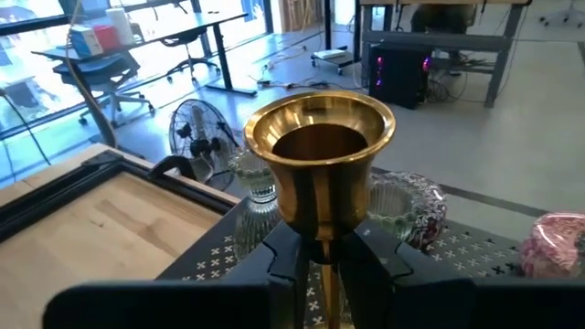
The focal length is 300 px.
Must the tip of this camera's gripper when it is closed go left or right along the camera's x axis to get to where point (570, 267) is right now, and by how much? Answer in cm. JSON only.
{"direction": "right", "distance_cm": 14.6}

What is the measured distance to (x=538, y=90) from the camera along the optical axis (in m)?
2.705

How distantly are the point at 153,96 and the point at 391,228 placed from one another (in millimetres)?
3813

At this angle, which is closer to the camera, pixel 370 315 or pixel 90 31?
pixel 370 315

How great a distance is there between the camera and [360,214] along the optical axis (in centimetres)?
7.8

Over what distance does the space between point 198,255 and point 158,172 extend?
368mm

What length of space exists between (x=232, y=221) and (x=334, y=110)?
21.6cm

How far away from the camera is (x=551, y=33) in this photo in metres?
3.745

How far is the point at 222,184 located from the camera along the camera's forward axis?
5.876 ft

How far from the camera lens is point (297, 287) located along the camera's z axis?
61 mm

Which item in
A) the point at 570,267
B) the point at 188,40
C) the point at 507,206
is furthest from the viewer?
the point at 188,40

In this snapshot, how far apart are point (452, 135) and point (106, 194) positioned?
228.9 cm

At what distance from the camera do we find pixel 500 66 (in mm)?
2454

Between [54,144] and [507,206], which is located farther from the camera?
[54,144]

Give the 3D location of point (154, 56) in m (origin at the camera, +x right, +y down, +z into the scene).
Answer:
(-1.708, -1.286, 3.482)

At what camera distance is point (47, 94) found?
290.1cm

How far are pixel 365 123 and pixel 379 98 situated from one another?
9.684ft

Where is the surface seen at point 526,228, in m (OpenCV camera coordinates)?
(1.142, 0.321, 1.467)

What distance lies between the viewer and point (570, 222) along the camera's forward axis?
7.58 inches

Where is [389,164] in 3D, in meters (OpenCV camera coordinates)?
(0.624, -0.006, 2.024)

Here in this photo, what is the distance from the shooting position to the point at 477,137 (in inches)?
86.21

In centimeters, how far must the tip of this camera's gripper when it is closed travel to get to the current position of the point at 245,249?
12.5

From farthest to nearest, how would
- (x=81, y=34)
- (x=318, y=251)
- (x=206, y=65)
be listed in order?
1. (x=206, y=65)
2. (x=81, y=34)
3. (x=318, y=251)

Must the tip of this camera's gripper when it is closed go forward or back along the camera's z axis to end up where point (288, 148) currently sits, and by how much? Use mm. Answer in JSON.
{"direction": "back", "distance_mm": 26}

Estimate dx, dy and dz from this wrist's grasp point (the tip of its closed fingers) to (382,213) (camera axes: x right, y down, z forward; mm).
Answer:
(32, 6, 41)

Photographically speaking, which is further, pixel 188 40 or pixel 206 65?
pixel 206 65

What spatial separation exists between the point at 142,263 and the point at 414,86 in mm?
2644
